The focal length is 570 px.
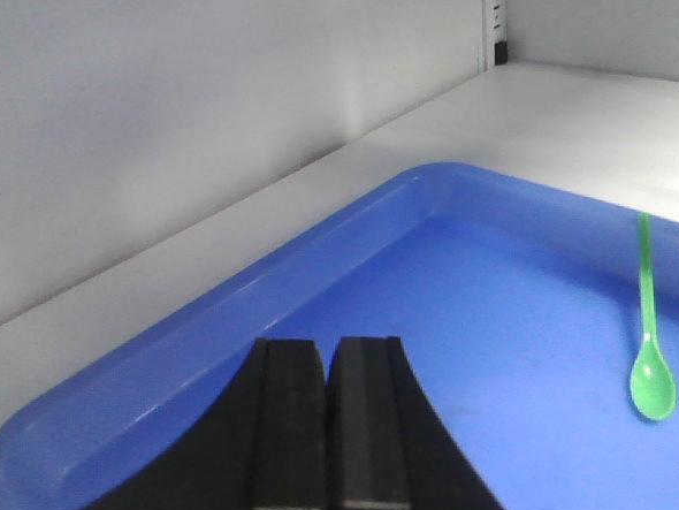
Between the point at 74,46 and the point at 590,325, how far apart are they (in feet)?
1.16

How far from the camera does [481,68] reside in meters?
0.63

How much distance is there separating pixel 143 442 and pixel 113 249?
19.8 centimetres

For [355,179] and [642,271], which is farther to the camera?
[355,179]

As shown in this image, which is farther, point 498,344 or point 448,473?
point 498,344

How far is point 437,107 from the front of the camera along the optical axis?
57.2 centimetres

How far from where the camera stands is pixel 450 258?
35.6 centimetres

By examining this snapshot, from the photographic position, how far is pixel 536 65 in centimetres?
61.9

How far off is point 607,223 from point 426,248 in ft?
0.35

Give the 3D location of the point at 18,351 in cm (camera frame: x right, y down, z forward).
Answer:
(-20.5, 6.2, 36.5)

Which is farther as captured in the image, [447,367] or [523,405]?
[447,367]

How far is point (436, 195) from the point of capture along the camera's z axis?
1.295 ft

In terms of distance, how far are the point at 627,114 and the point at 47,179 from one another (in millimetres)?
461

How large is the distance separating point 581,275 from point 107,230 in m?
0.33

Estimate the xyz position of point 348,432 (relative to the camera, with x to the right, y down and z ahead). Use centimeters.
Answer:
(0.1, 2.7, 8.8)

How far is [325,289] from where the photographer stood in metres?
0.35

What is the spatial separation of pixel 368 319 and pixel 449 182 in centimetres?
12.3

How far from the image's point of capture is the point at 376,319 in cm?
32.3

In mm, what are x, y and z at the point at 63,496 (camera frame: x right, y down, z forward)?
(-125, 109, 262)

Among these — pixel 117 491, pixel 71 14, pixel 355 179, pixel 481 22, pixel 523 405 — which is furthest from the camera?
pixel 481 22

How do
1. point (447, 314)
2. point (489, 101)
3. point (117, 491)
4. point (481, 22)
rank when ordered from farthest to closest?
point (481, 22), point (489, 101), point (447, 314), point (117, 491)

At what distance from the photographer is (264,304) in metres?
0.33

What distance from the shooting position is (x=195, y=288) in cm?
38.4
